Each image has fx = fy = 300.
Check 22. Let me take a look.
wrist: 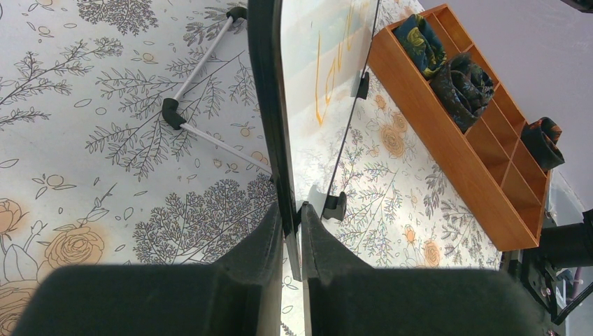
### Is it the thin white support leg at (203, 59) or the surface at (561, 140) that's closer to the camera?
The thin white support leg at (203, 59)

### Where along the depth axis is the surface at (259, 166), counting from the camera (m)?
0.259 m

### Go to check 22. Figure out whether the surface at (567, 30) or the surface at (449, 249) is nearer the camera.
The surface at (449, 249)

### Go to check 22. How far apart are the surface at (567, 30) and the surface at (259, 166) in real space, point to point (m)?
0.665 m

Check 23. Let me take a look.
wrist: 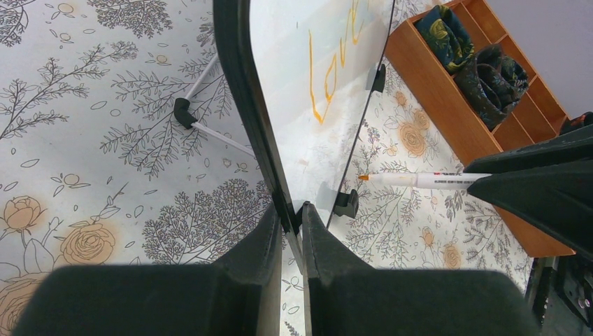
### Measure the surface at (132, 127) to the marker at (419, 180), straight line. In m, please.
0.201 m

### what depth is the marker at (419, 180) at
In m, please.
0.183 m

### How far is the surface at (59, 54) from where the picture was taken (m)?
0.211 m

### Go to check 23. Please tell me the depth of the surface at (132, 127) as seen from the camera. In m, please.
0.217 m

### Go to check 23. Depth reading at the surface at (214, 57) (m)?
0.269 m

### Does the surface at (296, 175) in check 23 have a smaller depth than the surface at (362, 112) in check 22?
Yep

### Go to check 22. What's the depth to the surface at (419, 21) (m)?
0.405 m

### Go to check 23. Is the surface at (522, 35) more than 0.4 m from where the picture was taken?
Yep

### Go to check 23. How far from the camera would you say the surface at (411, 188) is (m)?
0.334 m

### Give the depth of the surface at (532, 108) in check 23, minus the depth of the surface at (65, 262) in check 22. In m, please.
0.288 m

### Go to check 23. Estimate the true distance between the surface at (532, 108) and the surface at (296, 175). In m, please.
0.500 m

